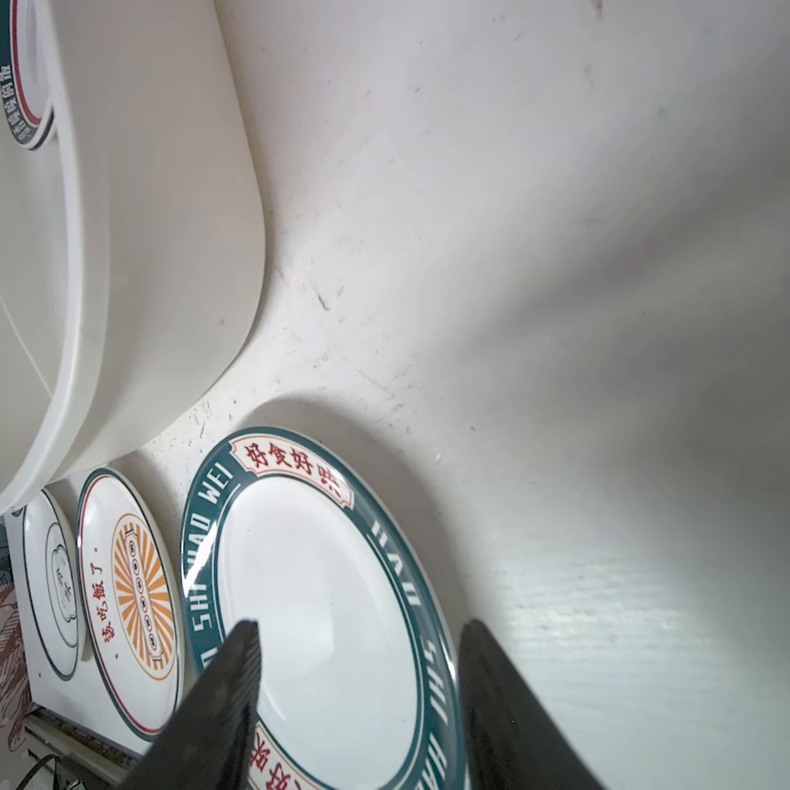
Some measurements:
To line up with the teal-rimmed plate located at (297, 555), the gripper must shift left.
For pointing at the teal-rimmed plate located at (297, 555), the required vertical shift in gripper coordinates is down.
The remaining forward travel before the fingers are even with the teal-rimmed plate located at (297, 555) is 9.1 cm.
